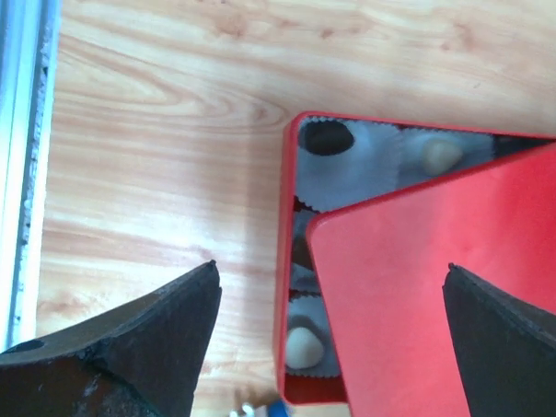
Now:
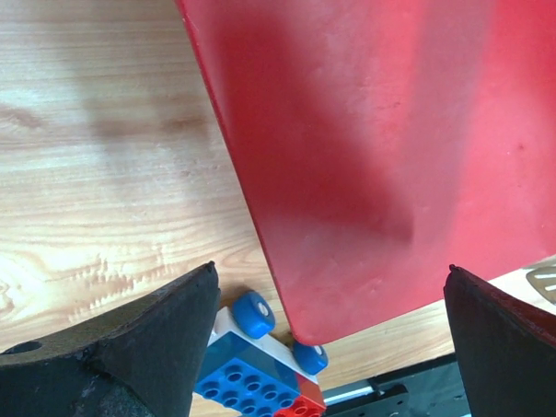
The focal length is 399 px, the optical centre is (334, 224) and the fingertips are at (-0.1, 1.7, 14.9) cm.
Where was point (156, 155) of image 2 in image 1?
[258, 287]
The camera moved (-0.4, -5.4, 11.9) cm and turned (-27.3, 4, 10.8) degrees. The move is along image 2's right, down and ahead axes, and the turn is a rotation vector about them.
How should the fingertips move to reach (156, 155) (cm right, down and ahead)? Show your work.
Same point in image 1: (258, 287)
Lens distortion: small
Without the rotation = (258, 287) rotated by (27.3, -4, -10.8) degrees = (221, 110)
Parallax in x = 221 − 156 = 65 px
Pixels from centre = 221 − 334 = -113 px
Depth = (focal length × move right − pixels from centre × move ahead) ÷ parallax = (399 × (-0.4) − (-113) × 11.9) ÷ 65 = (-159.6 − (-1344.7)) ÷ 65 = 1185.1 ÷ 65 = 18.2 cm
Right of the camera = (x − centre x) × depth ÷ focal length = (156 − 334) × 18.2 ÷ 399 = -8.1 cm
Down from the camera = (y − centre y) × depth ÷ focal length = (155 − 224) × 18.2 ÷ 399 = -3.1 cm
Offset = (right, down, depth) − fingertips = (-8.1, -3.1, 18.2) − (-0.1, 1.7, 14.9) = (-8.0, -4.8, 3.3) cm
Between the fingers? no
